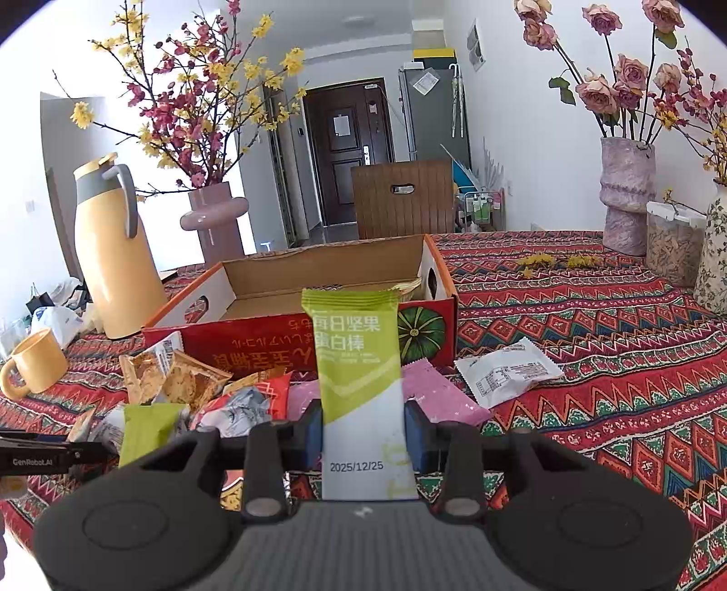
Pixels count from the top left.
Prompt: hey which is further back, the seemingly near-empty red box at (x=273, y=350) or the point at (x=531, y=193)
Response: The point at (x=531, y=193) is further away.

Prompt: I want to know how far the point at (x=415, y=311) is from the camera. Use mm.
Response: 279 mm.

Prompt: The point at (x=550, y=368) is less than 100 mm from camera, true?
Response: nope

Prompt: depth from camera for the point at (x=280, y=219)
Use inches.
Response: About 135.9 in.

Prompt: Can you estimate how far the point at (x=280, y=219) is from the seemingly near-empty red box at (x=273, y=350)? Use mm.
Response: About 3462 mm apart.

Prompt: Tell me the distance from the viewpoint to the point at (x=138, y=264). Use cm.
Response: Looks like 46.3 cm.

